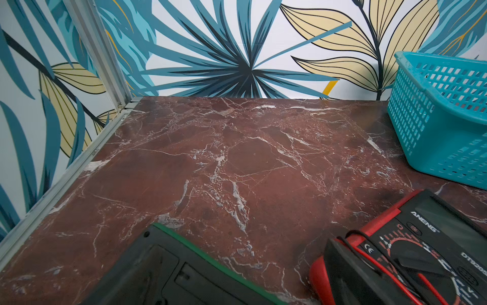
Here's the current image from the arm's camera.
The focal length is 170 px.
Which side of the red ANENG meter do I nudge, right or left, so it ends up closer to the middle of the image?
right

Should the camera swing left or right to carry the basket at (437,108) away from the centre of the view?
left

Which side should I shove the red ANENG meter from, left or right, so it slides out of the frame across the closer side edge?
left

